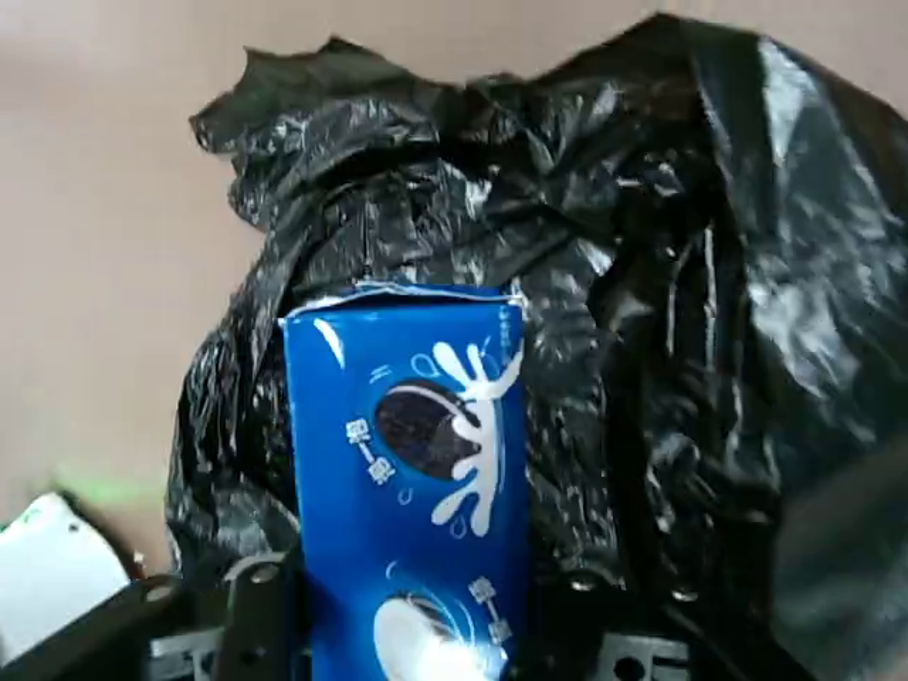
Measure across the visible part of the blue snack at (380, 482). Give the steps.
Actual size ≈ 4.4 cm
Edges: (296, 485), (525, 479)
Size in pixels = √((525 − 296)² + (485 − 479)²) = 229 px
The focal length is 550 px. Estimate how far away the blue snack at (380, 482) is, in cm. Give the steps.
Distance = focal length × actual size ÷ size in pixels = 550 × 4.4 ÷ 229 = 10.6 cm
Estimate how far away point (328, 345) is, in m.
0.099
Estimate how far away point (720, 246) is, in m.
0.151
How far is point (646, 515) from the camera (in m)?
0.163
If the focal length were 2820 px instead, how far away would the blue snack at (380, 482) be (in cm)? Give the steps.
Distance = focal length × actual size ÷ size in pixels = 2820 × 4.4 ÷ 229 = 54.2 cm
